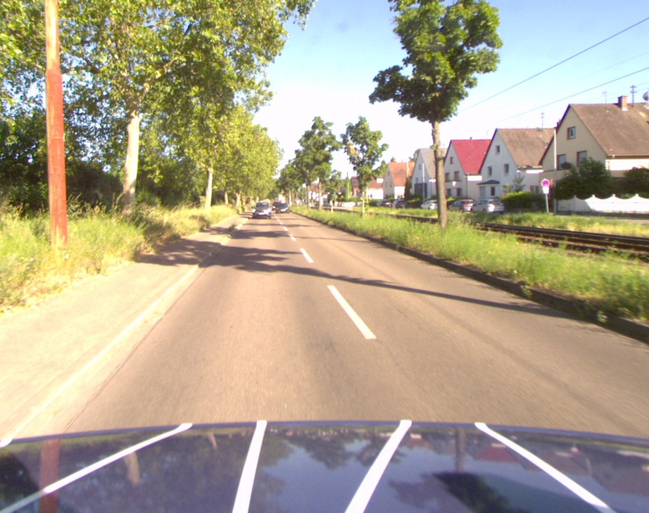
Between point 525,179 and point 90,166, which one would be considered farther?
point 525,179

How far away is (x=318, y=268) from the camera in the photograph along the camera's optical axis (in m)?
10.4

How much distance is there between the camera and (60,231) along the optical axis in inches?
314

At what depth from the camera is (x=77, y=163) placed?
16891 millimetres

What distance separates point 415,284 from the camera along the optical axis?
8560mm

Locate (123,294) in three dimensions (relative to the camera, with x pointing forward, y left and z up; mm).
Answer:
(7132, 3563, -665)

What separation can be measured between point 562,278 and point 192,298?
20.3 ft

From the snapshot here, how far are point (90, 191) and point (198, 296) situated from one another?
60.8 feet

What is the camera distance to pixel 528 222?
23461 mm

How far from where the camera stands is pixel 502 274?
8.29 m

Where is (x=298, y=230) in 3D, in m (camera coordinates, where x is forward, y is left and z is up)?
(22.60, 1.57, 1.37)

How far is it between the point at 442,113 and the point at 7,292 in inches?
474

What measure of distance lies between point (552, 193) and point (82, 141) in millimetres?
41518

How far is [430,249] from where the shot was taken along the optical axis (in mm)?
11642

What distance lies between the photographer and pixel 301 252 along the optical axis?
13469mm

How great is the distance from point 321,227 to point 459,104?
45.6ft

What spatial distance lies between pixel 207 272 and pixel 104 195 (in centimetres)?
1866

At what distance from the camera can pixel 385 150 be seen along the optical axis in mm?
22213

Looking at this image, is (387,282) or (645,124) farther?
(645,124)

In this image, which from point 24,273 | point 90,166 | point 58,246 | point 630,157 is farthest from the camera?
point 630,157

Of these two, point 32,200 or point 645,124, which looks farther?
point 645,124

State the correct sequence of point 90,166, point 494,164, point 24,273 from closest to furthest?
point 24,273
point 90,166
point 494,164

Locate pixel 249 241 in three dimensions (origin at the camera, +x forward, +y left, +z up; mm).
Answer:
(17356, 3222, 643)
